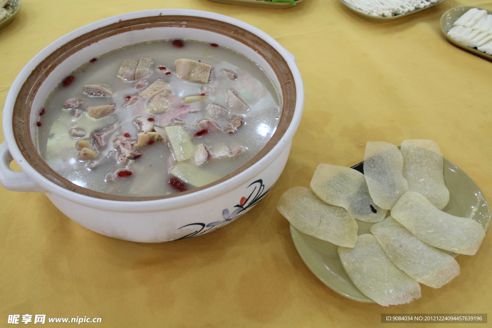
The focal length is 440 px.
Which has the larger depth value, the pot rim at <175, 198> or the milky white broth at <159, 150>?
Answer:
The milky white broth.
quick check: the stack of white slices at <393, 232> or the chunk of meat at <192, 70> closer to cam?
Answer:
The stack of white slices.
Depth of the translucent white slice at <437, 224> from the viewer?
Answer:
44.4cm.
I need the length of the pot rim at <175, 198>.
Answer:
26.3cm.
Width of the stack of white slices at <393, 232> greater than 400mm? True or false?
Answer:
False.
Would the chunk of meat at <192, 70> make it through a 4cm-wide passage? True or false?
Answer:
True.
